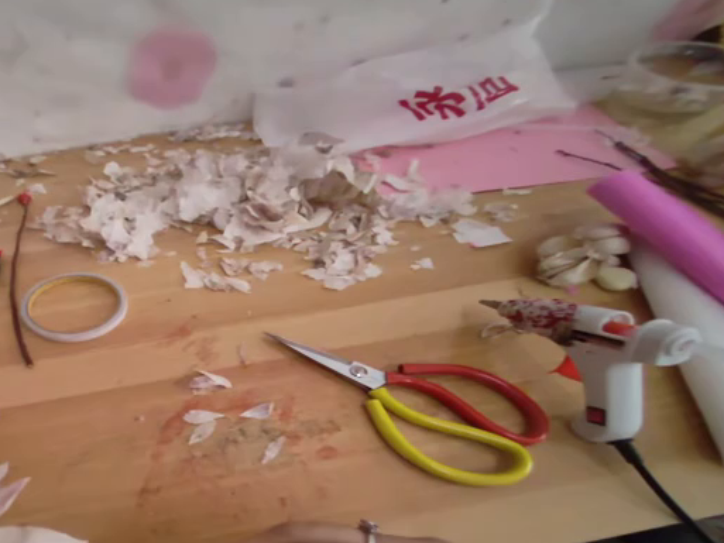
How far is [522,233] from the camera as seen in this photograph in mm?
530

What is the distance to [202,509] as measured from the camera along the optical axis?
239 millimetres

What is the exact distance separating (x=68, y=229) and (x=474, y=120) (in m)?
0.41

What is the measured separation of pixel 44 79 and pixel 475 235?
1.477 feet

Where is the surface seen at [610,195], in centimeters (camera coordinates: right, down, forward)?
(16.9, -6.7, 49.7)

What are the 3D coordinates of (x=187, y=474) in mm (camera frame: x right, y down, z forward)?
(-96, 170, 252)

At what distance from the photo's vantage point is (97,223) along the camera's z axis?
0.37m

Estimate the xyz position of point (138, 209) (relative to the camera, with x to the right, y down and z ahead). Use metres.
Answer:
(-0.197, -0.088, 0.413)

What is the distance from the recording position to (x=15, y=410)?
0.24 m

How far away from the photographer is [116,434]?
254 mm

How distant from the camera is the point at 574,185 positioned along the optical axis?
23.68 inches

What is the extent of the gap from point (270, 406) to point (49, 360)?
175 millimetres

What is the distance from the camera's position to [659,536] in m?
0.38

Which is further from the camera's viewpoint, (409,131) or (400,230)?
(409,131)

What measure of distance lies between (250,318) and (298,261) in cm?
9.0

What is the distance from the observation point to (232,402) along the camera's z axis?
30.3 cm

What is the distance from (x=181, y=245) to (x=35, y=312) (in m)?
0.16

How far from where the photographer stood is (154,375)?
30.0 centimetres

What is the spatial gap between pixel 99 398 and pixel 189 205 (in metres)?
0.25
